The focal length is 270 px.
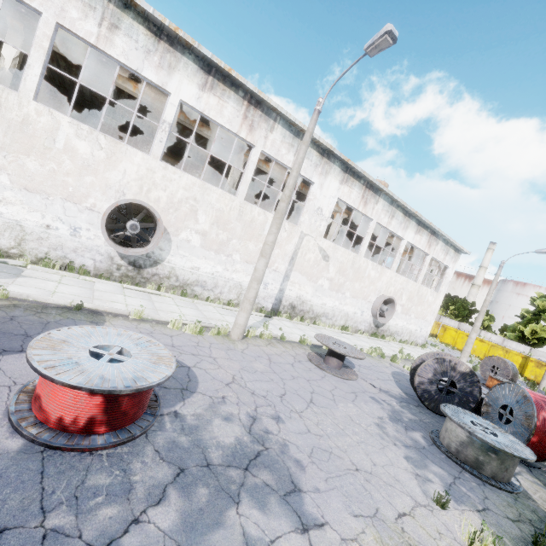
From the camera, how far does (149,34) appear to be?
33.3 feet

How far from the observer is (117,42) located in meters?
9.74

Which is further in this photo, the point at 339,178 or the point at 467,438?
the point at 339,178

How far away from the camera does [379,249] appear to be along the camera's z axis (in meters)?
33.1

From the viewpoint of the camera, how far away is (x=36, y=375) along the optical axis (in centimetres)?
460

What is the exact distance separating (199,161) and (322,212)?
1624 centimetres

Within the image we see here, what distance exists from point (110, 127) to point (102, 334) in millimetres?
27139

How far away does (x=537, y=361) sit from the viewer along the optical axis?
1179 inches

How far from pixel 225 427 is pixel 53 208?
1006cm

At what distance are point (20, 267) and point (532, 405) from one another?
16753mm

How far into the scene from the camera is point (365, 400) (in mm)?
8609

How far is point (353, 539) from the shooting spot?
12.2 feet

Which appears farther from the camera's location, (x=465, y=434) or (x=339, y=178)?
(x=339, y=178)

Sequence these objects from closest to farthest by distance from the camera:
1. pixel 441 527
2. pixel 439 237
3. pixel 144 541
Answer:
1. pixel 144 541
2. pixel 441 527
3. pixel 439 237

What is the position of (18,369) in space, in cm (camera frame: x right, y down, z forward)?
(-428, 163, 459)

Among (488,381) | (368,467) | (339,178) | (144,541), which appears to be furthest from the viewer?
(488,381)

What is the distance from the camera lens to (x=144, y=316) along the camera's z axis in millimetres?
8766

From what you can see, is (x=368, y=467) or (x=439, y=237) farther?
(x=439, y=237)

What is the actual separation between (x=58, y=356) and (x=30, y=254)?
849cm

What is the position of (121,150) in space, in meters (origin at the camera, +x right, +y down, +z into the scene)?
(-5.85, -4.73, 10.54)

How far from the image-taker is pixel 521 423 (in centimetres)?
818

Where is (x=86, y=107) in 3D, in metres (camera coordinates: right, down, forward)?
(-16.08, -14.31, 23.55)

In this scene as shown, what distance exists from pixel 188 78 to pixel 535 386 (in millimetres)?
36353
